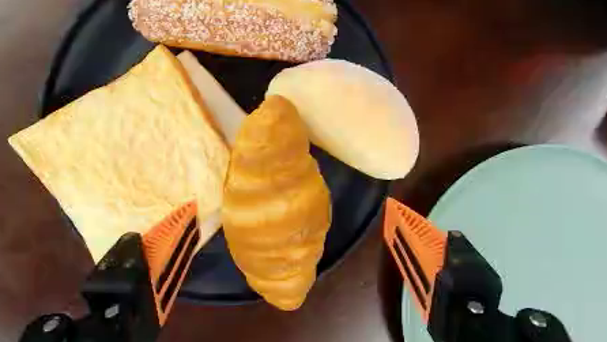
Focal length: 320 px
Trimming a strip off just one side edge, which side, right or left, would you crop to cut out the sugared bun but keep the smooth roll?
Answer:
left
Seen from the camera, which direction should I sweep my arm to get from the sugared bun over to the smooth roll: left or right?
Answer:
right
